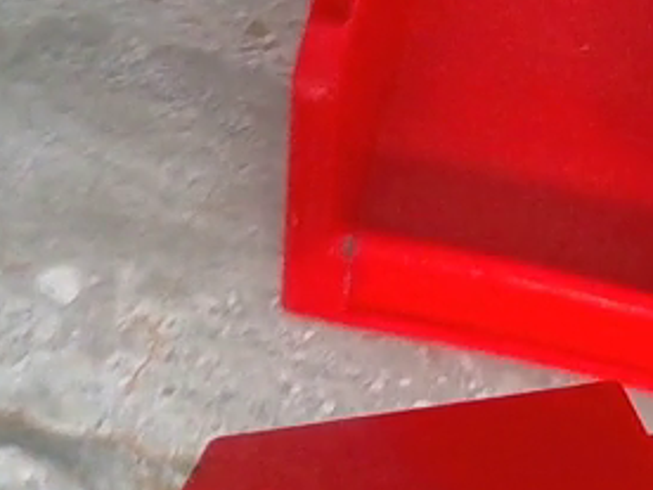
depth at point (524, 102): 250 mm.
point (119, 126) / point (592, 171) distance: 127 mm.
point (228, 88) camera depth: 259 mm.
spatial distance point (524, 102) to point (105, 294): 122 mm.
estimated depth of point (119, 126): 259 mm.
